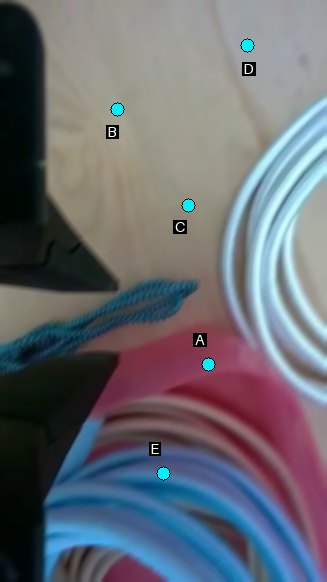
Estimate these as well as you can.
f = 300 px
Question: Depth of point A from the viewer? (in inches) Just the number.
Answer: 4.9

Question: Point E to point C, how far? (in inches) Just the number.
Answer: 4.6

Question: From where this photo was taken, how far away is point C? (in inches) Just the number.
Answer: 5.3

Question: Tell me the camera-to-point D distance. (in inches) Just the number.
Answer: 4.7

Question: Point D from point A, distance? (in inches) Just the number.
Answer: 5.2

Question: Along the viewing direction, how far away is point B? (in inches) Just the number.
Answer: 5.1

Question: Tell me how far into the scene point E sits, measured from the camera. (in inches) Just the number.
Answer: 4.9

